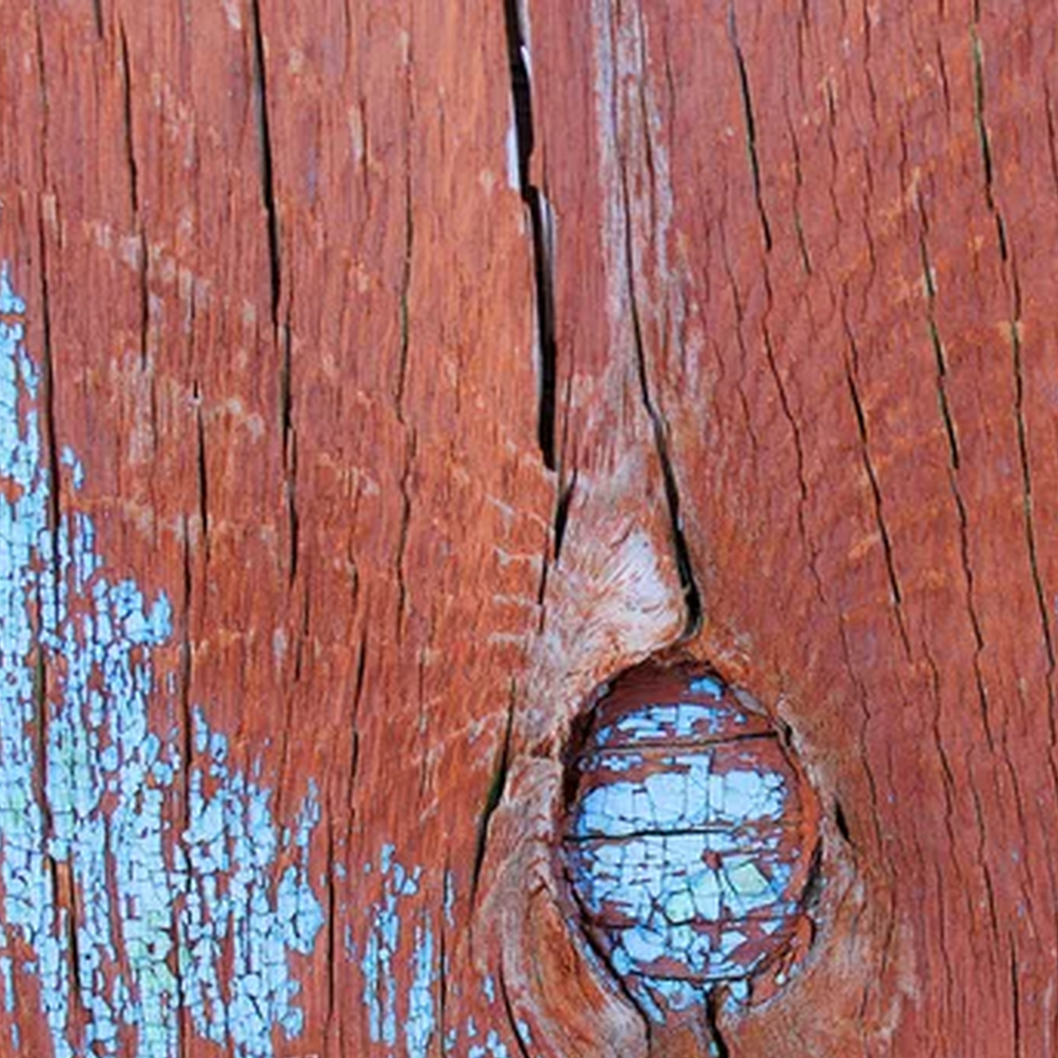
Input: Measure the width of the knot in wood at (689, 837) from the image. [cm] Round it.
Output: 3
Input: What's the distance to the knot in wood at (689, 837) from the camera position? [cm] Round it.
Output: 29
